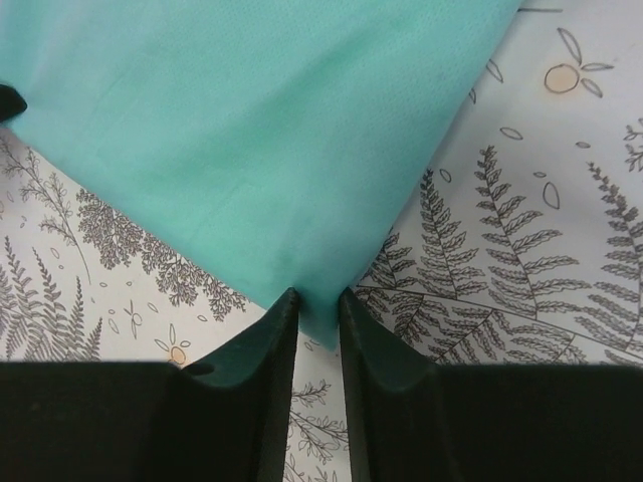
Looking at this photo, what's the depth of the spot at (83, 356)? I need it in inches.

about 9 inches

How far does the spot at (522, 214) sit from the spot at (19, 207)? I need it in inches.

about 11 inches

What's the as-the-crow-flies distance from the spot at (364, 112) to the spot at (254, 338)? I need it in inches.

about 3 inches

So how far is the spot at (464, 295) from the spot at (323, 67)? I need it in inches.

about 4 inches

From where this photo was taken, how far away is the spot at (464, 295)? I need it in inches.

about 5 inches

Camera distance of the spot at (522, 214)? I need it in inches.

about 5 inches

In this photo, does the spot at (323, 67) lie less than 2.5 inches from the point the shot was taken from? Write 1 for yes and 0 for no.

0

